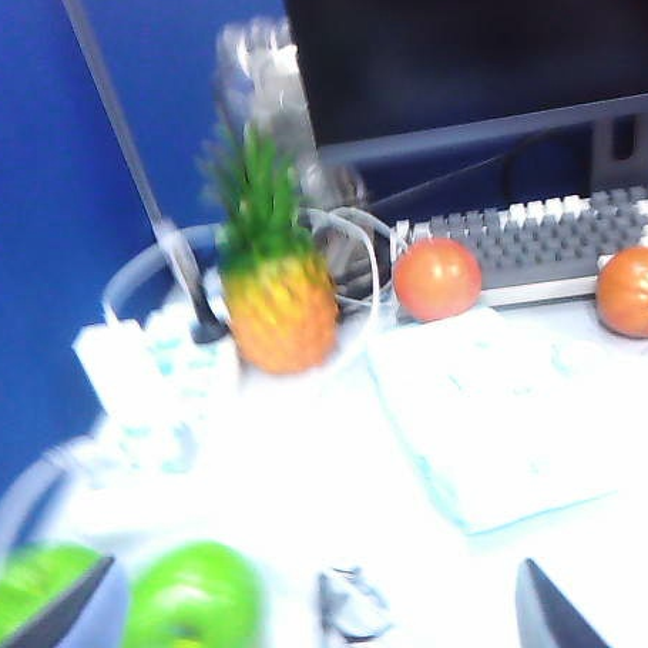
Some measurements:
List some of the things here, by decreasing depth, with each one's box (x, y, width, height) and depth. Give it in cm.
pineapple: [212, 130, 126, 243]; 54.1 cm
white tissue pack: [369, 308, 273, 226]; 44.1 cm
green apple: [122, 541, 143, 107]; 33.0 cm

